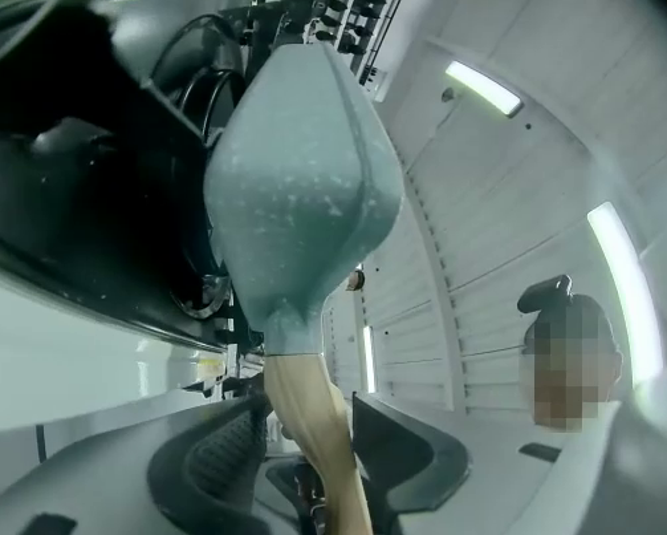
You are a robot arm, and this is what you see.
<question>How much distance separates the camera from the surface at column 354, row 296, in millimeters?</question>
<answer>around 4001 mm</answer>
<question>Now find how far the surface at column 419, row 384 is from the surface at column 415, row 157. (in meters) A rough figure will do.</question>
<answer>around 3.08 m</answer>
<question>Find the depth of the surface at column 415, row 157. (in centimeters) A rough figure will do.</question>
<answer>around 269 cm</answer>
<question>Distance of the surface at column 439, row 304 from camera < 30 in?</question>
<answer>no</answer>
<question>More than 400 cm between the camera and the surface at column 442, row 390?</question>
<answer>no</answer>
